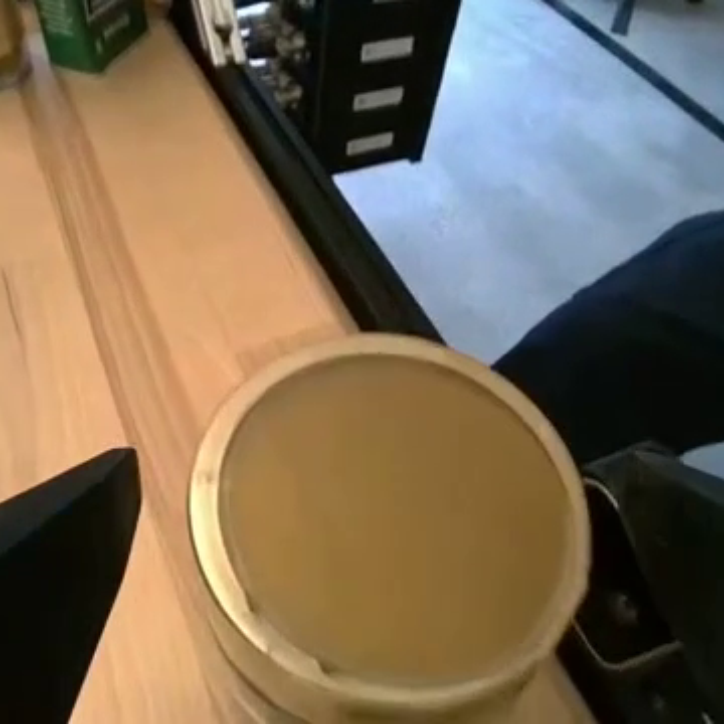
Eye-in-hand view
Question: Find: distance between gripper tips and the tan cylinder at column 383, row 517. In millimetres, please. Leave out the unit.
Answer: 15

